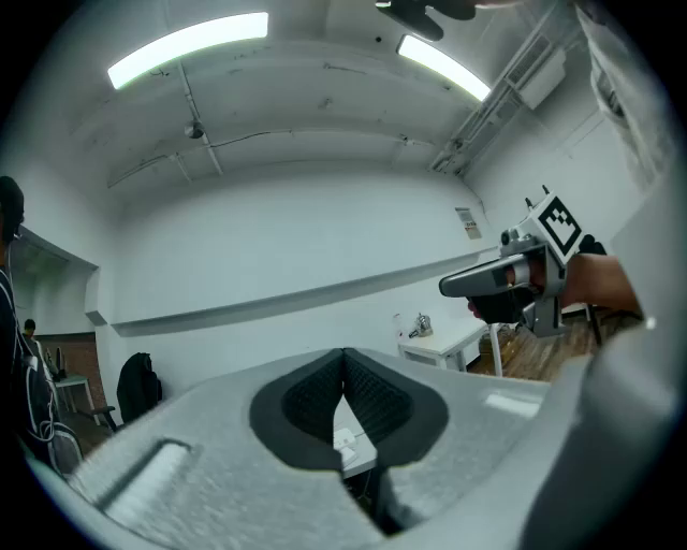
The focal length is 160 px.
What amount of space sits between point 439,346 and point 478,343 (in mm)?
1299

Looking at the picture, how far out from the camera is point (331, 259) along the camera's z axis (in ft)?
4.99

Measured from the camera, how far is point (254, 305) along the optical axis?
1.41m

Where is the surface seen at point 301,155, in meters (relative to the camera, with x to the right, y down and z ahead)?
(-0.542, -1.503, 1.776)

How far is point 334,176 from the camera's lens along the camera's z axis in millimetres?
1863

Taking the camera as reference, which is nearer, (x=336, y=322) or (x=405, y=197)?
(x=336, y=322)

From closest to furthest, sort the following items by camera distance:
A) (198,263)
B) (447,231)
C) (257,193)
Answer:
1. (198,263)
2. (257,193)
3. (447,231)

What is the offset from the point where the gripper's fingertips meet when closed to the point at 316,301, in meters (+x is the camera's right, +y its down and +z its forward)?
(-0.270, 0.225, 1.416)

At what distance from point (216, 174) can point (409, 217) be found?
255.3 cm

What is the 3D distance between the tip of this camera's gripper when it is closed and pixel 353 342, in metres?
1.48

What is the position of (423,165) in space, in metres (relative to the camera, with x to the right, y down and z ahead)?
(1.381, -1.842, 2.337)

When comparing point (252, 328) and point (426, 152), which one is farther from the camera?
point (426, 152)

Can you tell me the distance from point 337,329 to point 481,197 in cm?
347.8

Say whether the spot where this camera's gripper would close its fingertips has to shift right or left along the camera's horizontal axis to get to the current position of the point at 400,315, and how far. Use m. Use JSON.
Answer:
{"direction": "right", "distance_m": 0.599}

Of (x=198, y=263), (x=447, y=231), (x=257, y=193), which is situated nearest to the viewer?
(x=198, y=263)

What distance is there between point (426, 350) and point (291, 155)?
100.40 inches

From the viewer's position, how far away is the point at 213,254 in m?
1.31

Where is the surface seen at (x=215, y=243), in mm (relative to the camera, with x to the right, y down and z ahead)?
(-1269, -289, 1348)

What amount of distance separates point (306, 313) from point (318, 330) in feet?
0.64

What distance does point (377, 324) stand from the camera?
155.5 centimetres

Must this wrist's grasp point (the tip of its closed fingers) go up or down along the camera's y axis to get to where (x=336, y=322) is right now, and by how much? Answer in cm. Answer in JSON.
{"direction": "down", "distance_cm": 42.6}

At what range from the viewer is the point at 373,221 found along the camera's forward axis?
1.75 metres

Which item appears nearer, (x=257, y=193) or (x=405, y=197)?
(x=257, y=193)

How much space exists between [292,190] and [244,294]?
1.23 metres

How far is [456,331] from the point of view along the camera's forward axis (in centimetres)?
126.1

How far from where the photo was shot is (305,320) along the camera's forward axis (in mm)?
1452

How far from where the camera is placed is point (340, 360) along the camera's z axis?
99 millimetres
